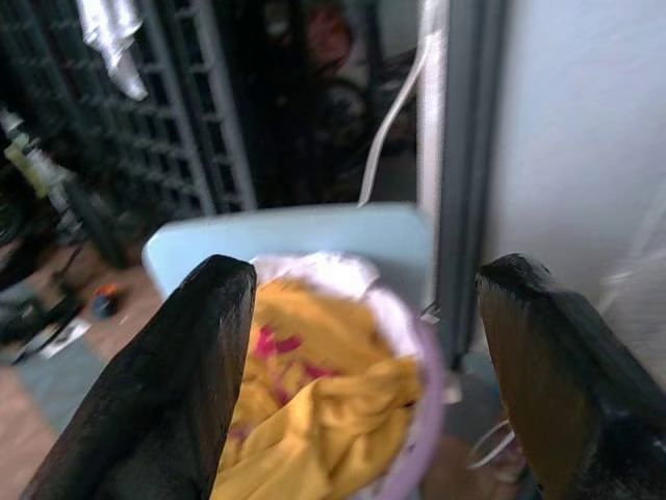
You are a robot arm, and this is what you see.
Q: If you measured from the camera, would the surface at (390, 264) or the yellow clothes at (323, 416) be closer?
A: The yellow clothes at (323, 416).
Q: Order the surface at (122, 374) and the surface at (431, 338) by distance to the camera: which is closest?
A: The surface at (122, 374).
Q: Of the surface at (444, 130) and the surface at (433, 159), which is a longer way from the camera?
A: The surface at (433, 159).
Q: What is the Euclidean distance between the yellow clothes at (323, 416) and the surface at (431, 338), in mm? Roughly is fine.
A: Approximately 138 mm.
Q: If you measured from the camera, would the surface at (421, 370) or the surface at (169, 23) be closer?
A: The surface at (421, 370).
